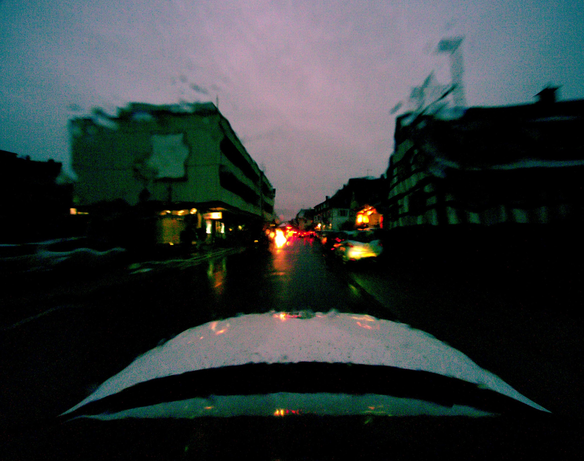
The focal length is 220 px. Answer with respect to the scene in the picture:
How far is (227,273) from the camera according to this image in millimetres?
7857

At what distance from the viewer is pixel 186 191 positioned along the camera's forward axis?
1767cm

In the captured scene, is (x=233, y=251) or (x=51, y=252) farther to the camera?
(x=233, y=251)

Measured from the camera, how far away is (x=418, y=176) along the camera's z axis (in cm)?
1251

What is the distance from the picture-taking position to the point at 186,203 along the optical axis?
18161 mm

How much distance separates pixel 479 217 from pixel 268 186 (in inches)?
1353

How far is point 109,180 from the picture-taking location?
60.6 ft

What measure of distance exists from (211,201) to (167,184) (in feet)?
13.1

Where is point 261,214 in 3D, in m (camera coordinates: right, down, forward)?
(-5.76, -2.38, 36.41)

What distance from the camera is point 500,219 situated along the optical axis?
32.4 ft

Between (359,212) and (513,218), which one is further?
(359,212)

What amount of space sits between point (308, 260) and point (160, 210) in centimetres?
1440

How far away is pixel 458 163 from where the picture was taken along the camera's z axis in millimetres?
6345

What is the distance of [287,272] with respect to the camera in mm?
8130

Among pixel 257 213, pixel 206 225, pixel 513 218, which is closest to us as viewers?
pixel 513 218

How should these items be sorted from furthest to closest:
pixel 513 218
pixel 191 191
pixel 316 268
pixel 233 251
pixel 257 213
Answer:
pixel 257 213 → pixel 191 191 → pixel 233 251 → pixel 513 218 → pixel 316 268

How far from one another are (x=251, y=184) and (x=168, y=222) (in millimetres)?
12933

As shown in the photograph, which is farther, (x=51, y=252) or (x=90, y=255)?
(x=90, y=255)

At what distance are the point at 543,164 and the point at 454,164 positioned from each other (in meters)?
6.96

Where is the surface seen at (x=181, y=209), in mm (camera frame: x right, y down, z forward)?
(-9558, -1676, 18243)

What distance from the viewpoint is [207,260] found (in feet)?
39.7

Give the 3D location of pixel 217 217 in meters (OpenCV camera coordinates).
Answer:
(-6.65, -0.99, 18.38)

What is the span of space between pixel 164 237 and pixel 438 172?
60.2 ft
